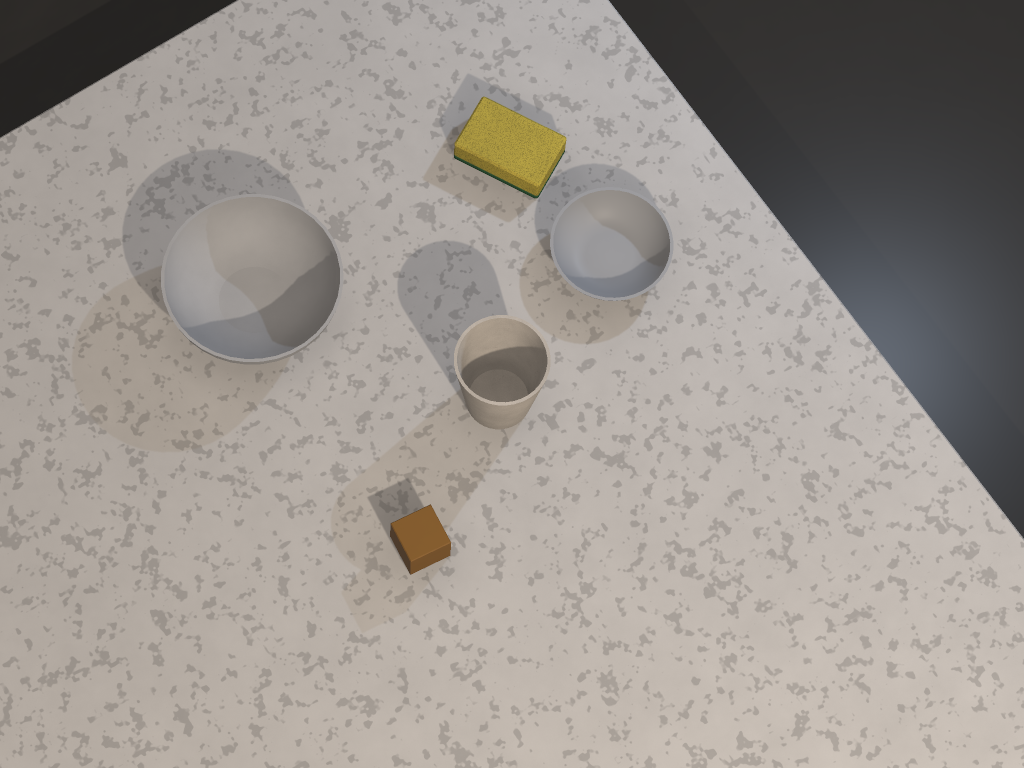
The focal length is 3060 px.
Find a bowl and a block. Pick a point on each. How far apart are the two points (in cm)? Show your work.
Bowl: at (252, 279), depth ≈ 282.3 cm
Block: at (420, 539), depth ≈ 270.3 cm
Difference across the image ≈ 28.2 cm
Depth difference = 282.3 - 270.3 = 12.0 cm
Distance = √(difference across the image² + depth difference²) = √(28.2² + 12.0²) = 30.6 cm
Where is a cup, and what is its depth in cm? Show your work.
Pixel: (501, 369)
Edge pixels: (487, 317), (521, 419)
Apparent size = √((521 - 487)² + (419 - 317)²) = 108 px
Actual size ≈ 9.8 cm
Depth = focal length · actual size / apparent size = 3060 · 9.8 / 108 = 277.7 cm
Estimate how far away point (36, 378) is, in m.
2.785
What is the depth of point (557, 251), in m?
2.826
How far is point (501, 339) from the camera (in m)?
2.753
